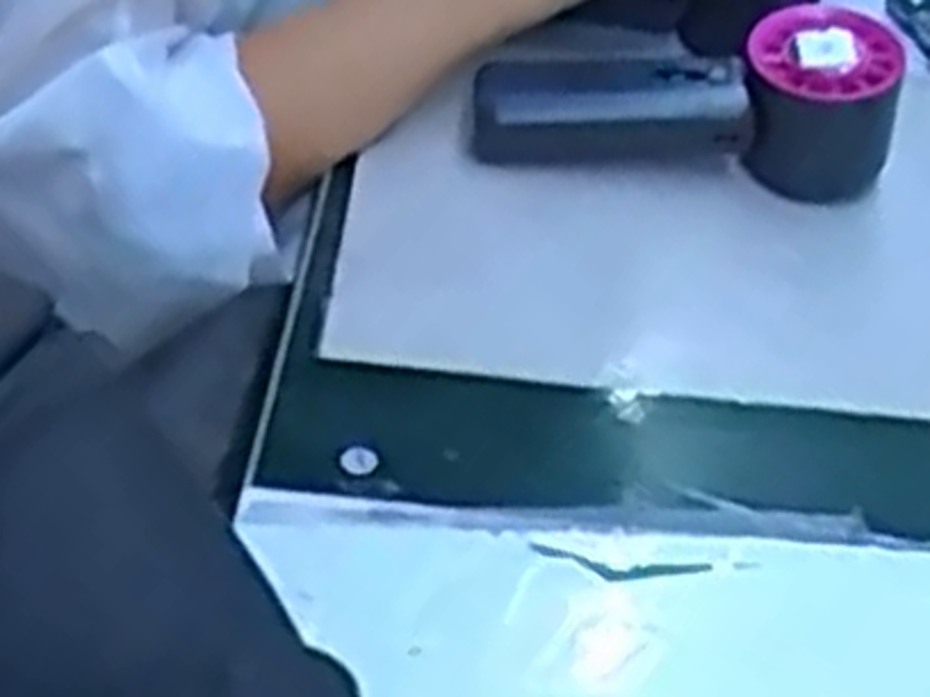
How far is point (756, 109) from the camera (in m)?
0.62
